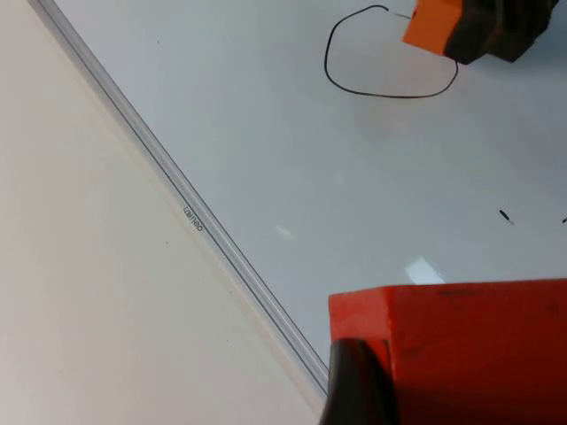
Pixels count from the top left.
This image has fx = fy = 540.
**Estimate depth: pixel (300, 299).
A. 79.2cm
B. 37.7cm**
B

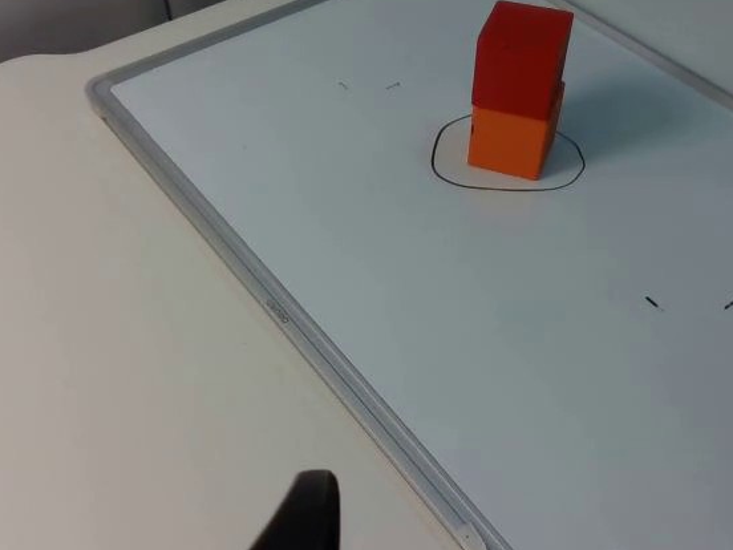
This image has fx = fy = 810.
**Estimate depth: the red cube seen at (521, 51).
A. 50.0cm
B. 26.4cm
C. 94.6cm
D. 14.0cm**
A

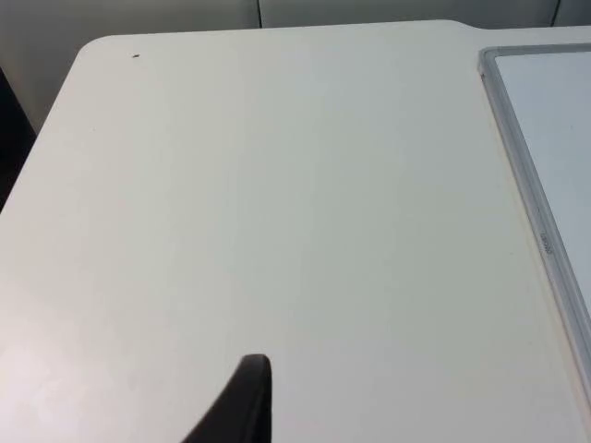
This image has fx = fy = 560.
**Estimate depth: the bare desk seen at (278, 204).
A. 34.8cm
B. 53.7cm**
B

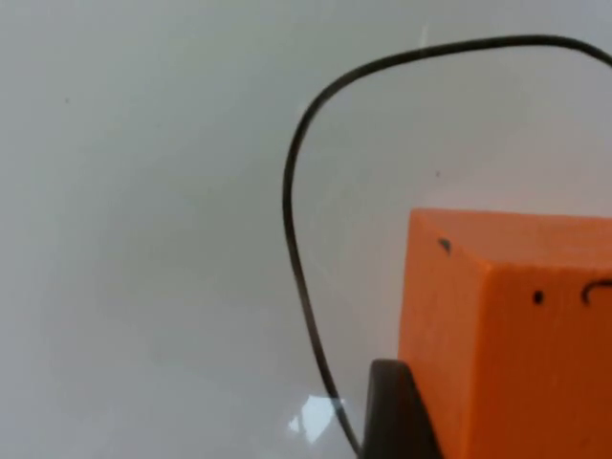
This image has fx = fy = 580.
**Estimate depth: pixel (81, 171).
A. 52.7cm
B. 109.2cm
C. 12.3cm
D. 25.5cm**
C

